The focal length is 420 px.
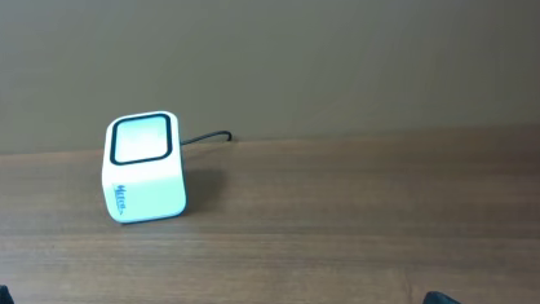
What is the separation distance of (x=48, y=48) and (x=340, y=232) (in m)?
0.49

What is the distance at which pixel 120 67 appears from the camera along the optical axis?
593 millimetres

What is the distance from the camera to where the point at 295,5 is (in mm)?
546

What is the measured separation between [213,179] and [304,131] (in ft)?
0.54

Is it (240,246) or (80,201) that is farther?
(80,201)

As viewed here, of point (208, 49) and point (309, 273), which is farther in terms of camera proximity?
point (208, 49)

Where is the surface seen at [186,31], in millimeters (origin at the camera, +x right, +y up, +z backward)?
(-115, 164, -566)

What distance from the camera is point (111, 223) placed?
1.504 feet

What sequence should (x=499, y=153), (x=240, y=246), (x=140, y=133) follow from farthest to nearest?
(x=499, y=153), (x=140, y=133), (x=240, y=246)

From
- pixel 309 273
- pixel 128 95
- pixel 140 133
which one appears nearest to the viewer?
pixel 309 273

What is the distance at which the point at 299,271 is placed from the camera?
1.228 feet

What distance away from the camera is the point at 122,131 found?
48.8 cm

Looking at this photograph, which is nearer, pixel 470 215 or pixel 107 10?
pixel 470 215

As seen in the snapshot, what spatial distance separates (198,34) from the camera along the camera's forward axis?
1.860 ft

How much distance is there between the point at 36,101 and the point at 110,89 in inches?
5.15

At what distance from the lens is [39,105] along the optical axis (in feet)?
2.06

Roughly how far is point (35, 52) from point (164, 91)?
20.5 cm

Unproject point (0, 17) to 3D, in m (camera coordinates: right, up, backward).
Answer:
(-0.393, 0.197, -0.566)

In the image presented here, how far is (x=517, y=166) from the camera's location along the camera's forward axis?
51.1 cm

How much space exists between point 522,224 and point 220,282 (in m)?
0.28

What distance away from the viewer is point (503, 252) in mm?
383

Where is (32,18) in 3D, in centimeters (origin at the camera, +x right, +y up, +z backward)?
(-34.1, 19.3, -56.6)

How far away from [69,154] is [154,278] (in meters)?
0.37
